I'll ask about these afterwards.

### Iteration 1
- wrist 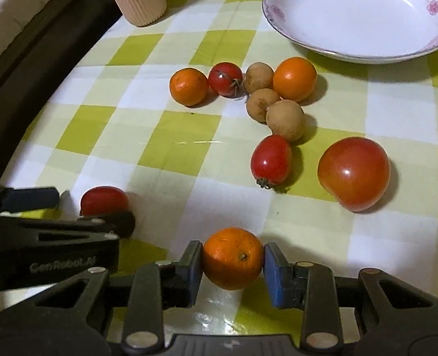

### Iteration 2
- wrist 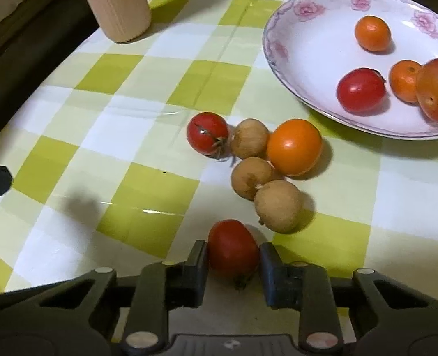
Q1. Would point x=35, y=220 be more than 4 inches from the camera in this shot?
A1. Yes.

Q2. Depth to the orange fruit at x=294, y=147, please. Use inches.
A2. 6.7

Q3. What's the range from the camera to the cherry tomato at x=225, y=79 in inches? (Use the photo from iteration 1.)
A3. 9.1

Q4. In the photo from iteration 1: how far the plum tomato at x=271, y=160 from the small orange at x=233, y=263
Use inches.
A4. 3.1

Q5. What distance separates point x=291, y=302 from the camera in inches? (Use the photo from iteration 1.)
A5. 3.9

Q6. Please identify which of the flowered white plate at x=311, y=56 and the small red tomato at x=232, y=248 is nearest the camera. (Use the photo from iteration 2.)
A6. small red tomato

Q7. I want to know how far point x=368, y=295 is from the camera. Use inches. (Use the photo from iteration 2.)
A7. 2.8

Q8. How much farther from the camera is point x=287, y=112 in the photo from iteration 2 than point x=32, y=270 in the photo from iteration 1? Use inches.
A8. 4.2

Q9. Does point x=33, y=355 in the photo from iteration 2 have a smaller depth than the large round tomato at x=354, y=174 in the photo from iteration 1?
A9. Yes.

